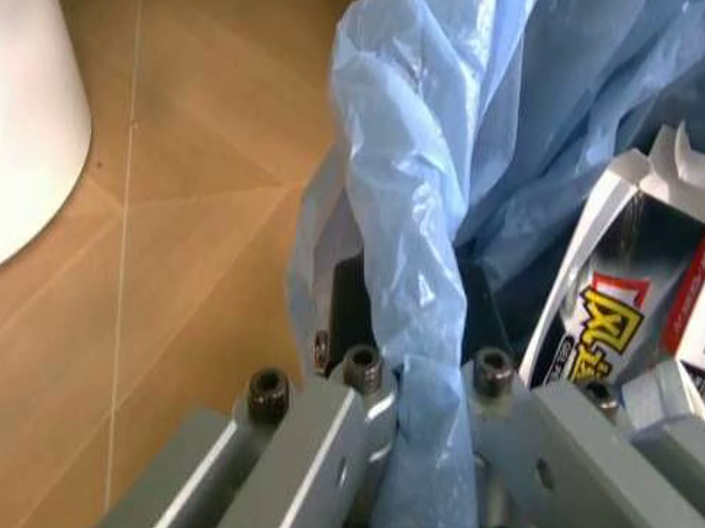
In this photo, of the spot at 83,36 and the spot at 18,177, the more distant one is the spot at 83,36.
The depth of the spot at 261,42 exceeds that of the spot at 222,393 by 25.3 centimetres.
Between the spot at 261,42 and the spot at 211,164, the distance is 20.9 centimetres.
The distance from the camera to the spot at 129,77 comes out to 66.9 centimetres.
Seen from the camera, of the spot at 316,51 and the spot at 211,164 the further one is the spot at 316,51.
The spot at 222,393 lies at a distance from the spot at 316,51 of about 44.3 centimetres.
